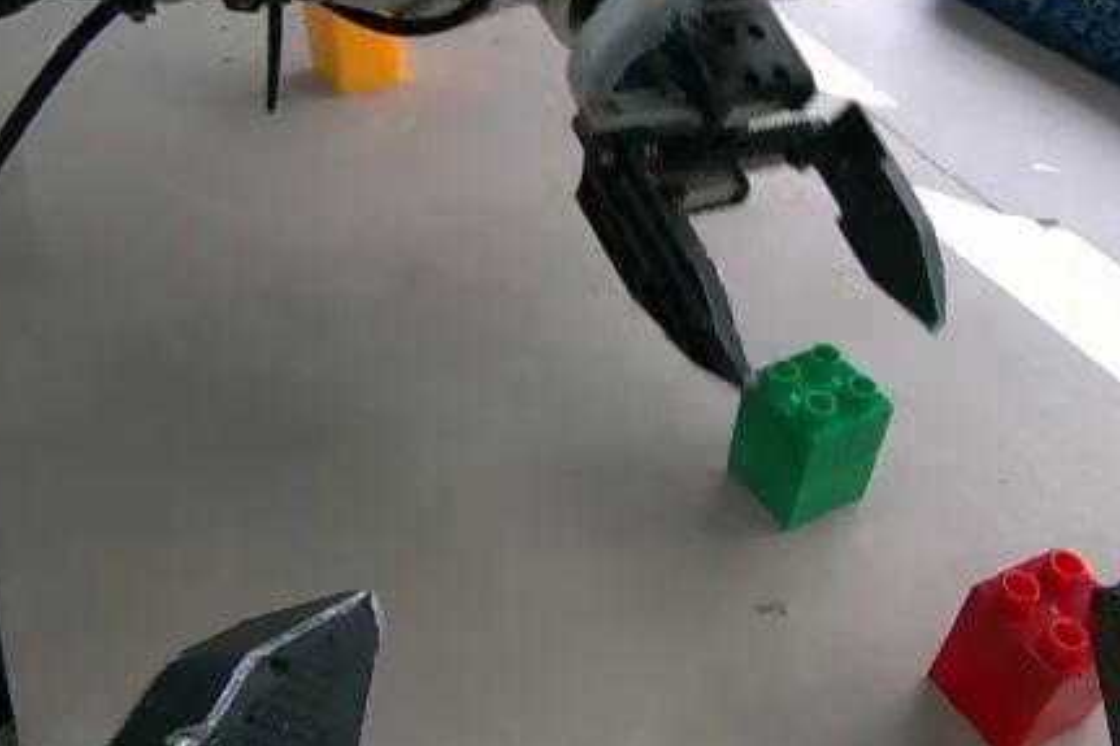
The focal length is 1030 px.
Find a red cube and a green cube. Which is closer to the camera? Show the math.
Red cube: pixel (1014, 661), depth ~ 23.9 cm
Green cube: pixel (812, 422), depth ~ 27.8 cm
Comparison: 23.9 < 27.8
Answer: red cube
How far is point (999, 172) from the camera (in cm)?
48.3
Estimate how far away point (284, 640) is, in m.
0.081
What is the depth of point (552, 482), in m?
0.304
